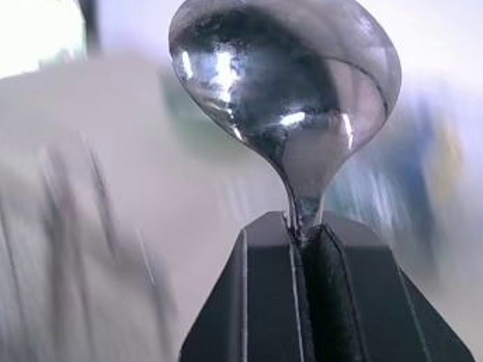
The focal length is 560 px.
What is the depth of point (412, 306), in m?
0.068
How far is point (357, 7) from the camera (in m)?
0.113
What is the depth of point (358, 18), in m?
0.110
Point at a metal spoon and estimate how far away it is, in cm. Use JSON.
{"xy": [287, 87], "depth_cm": 10.2}
